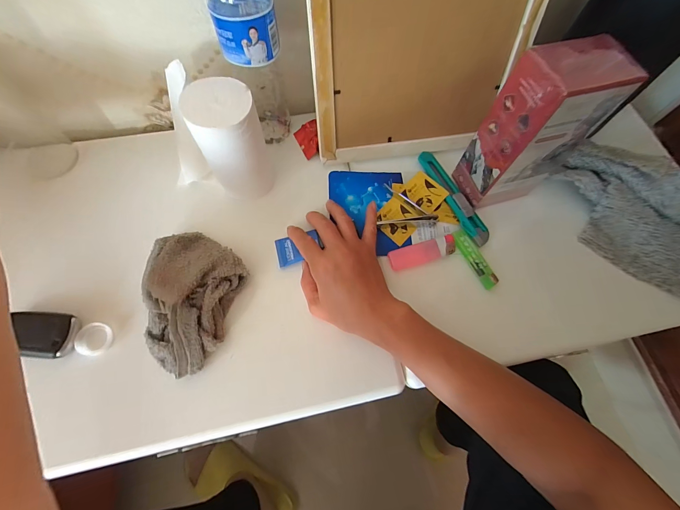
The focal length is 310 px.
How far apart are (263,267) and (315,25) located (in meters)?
0.253

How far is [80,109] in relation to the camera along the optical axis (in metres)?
0.404

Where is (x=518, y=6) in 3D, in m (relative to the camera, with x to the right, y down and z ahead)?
(0.188, -0.262, 0.319)

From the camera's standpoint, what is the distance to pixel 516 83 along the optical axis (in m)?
0.283

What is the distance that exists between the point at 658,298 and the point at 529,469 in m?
0.276

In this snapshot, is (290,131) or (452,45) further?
(290,131)

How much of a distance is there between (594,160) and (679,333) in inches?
18.38

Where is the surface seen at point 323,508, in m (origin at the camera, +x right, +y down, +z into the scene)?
(-0.055, 0.838, 1.026)

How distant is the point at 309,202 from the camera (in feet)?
1.281

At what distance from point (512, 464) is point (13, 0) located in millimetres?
651

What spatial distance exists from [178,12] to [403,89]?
10.26 inches

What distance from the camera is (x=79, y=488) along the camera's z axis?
0.550 m

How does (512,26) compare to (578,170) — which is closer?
(512,26)

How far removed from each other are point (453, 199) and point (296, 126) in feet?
0.794

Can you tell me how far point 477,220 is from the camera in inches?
15.20

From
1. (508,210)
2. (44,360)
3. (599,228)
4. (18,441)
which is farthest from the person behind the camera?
(508,210)

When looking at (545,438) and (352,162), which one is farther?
(352,162)

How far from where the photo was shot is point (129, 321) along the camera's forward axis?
1.114 ft

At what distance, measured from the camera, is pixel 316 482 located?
1071 millimetres

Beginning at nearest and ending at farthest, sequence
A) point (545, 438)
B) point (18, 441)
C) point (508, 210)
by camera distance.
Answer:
1. point (18, 441)
2. point (545, 438)
3. point (508, 210)

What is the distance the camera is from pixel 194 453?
699 mm

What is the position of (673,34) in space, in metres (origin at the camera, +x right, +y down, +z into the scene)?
(0.348, -0.230, 0.313)

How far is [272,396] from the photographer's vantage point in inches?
12.51
